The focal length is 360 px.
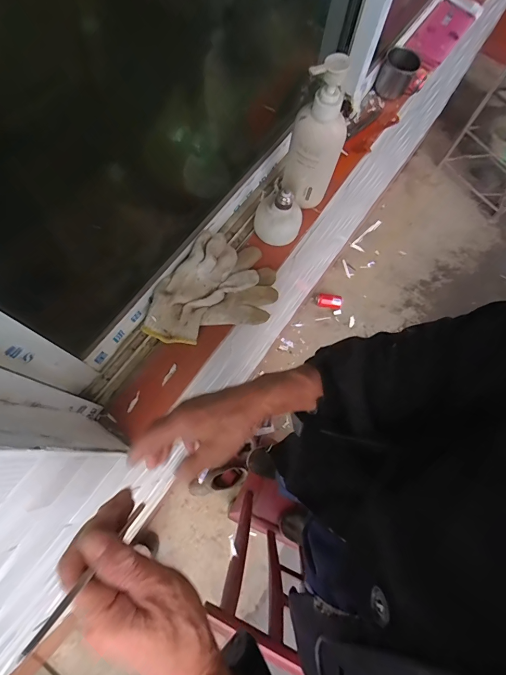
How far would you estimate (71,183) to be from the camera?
198.9 cm

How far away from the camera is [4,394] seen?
12.42 inches

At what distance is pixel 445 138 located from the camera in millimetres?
1869

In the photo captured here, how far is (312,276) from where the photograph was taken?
1.425 metres

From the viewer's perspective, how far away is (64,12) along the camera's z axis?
156.1 centimetres

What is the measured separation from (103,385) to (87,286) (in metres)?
0.152

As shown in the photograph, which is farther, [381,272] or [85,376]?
[381,272]

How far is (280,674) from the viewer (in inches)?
27.40

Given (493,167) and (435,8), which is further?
(493,167)

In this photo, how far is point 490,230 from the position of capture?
174.0 cm

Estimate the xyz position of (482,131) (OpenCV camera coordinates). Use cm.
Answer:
(104.0, -93.2, 164.1)

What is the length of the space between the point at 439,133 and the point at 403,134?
1.143 metres

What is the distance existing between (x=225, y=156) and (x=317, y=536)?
0.592 metres

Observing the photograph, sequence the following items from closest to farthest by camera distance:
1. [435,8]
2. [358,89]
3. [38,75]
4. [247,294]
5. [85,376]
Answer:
1. [85,376]
2. [247,294]
3. [358,89]
4. [435,8]
5. [38,75]

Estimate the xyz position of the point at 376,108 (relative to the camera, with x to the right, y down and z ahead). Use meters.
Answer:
(0.250, -0.464, 0.735)

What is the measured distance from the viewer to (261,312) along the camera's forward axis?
0.592 m

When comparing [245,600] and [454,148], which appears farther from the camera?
[454,148]

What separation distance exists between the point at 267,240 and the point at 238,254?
2.14 inches

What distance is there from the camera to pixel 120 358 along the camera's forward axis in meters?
0.549

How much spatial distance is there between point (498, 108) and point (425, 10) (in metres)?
1.005

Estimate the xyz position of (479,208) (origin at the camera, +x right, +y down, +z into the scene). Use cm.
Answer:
(109.5, -62.2, 175.2)

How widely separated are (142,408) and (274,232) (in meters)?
0.344

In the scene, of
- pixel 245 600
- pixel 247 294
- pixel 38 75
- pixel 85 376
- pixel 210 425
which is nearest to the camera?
pixel 210 425
